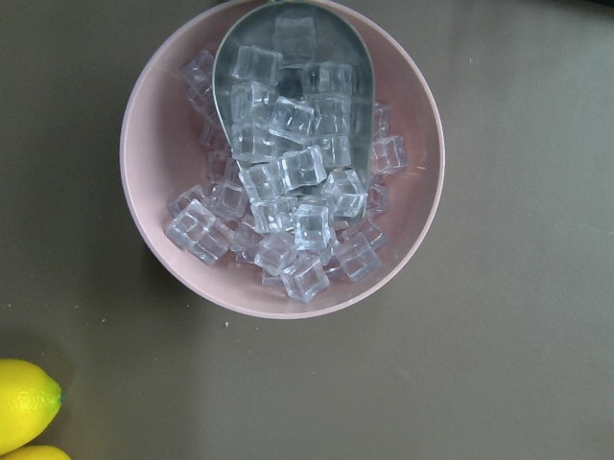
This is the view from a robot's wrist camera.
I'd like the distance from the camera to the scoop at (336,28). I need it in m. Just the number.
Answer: 0.261
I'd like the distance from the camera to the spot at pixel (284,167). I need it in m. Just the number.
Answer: 0.281
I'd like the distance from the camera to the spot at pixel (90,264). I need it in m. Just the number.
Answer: 0.357
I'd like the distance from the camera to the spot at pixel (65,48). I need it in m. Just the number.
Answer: 0.350
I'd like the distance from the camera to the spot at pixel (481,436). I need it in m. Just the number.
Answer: 0.393
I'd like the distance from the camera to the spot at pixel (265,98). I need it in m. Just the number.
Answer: 0.280
